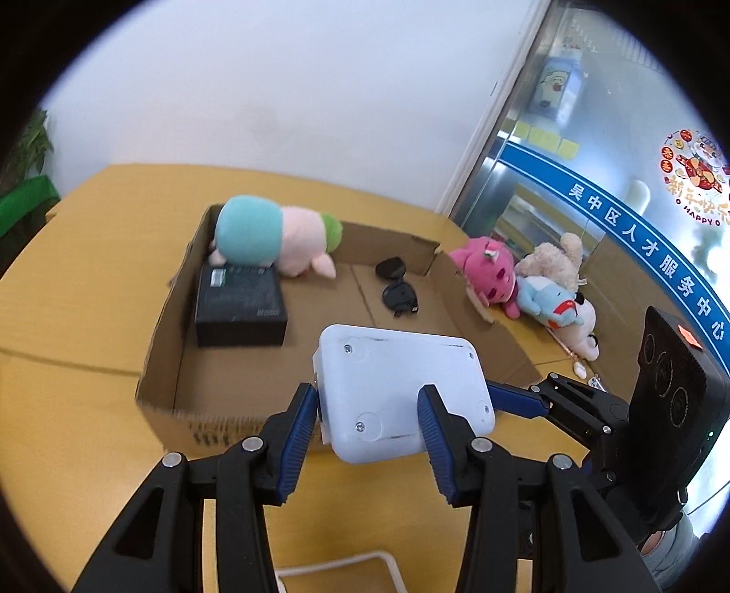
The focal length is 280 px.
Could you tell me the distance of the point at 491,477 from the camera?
0.057 m

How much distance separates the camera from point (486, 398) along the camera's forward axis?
0.442 ft

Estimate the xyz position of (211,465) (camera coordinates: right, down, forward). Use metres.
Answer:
(-0.047, 0.045, 0.066)

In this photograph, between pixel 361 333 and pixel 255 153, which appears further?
pixel 255 153

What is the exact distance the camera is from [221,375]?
0.816ft

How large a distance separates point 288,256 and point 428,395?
0.305 metres

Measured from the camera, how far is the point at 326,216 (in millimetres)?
380

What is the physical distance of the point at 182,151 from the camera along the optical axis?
0.596 meters

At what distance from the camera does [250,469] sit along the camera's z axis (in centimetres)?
6.2

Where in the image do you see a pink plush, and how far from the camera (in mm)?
(488,274), 554 mm

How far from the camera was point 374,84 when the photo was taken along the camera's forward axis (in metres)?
0.643

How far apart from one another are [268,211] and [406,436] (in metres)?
0.317

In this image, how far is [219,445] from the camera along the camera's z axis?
165 millimetres

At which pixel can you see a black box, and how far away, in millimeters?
(240, 304), 266 millimeters

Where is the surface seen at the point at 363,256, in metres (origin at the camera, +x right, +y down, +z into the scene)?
(-0.007, -0.105, 0.495)

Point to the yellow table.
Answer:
(69, 411)

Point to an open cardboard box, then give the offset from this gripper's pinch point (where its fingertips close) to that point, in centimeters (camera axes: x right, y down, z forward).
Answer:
(164,361), offset (-16.7, 0.3, 5.4)

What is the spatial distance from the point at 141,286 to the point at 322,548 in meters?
0.366

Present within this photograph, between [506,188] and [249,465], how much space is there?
1.116m

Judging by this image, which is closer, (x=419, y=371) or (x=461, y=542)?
(x=419, y=371)

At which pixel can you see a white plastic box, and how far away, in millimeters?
(402, 392), 113 millimeters

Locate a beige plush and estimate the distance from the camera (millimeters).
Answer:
[557,260], 575 millimeters

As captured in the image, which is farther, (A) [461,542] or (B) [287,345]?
(B) [287,345]
